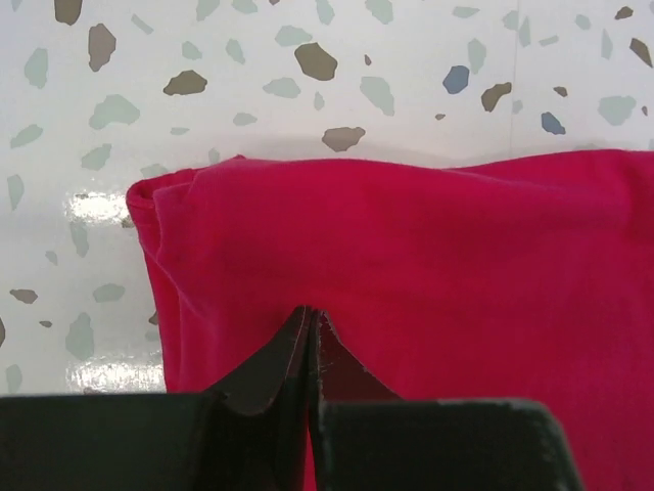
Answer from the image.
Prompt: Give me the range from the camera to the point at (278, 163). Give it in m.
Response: 0.148

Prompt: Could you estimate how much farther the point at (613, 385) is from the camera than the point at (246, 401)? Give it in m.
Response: 0.130

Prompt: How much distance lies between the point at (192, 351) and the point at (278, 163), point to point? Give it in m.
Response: 0.088

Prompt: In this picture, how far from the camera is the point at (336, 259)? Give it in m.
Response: 0.160

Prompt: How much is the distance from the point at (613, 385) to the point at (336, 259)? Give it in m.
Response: 0.159

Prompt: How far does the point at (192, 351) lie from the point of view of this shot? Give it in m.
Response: 0.169

